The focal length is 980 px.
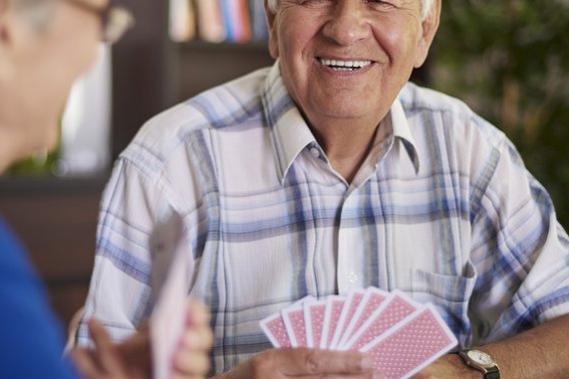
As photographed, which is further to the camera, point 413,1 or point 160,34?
point 160,34

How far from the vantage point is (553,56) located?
4197mm

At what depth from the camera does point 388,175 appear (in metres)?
1.80

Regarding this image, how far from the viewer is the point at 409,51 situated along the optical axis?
1.76 metres

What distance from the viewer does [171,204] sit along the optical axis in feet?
5.41

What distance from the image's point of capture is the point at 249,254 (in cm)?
170

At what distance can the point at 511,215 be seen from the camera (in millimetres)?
1796

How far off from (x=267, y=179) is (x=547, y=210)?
0.53 m

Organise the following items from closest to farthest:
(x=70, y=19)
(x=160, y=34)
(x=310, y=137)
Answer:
(x=70, y=19)
(x=310, y=137)
(x=160, y=34)

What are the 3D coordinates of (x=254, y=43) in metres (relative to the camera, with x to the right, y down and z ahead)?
(-0.12, -0.61, 4.05)

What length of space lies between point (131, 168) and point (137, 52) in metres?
2.32

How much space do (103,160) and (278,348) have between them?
282 centimetres

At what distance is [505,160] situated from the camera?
6.04 ft

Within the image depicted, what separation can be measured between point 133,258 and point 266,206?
0.85 feet

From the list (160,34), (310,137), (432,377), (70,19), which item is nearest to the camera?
(70,19)

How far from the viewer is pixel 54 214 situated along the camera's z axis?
12.3 feet

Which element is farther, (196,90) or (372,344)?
(196,90)

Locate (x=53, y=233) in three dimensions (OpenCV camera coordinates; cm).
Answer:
(-88, 17, 375)

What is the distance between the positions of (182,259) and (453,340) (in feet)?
2.54

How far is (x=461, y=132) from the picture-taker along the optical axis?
1868 millimetres

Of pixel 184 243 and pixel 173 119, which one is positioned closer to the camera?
pixel 184 243

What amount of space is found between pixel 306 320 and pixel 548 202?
69 centimetres

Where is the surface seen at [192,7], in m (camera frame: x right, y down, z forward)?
(-0.37, -0.74, 3.95)
